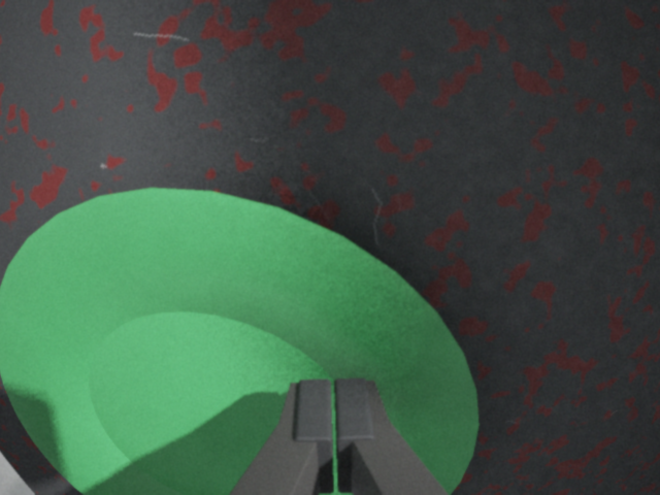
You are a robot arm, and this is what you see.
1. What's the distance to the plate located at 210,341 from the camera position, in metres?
It's about 0.119 m away.
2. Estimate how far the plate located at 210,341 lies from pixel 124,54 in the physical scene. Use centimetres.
roughly 9.1 cm
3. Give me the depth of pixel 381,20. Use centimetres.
Roughly 9.0 cm.
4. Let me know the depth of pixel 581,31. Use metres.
The camera is 0.087 m from pixel 581,31.
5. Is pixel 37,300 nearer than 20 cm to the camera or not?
Yes.
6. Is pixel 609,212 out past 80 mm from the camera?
Yes.
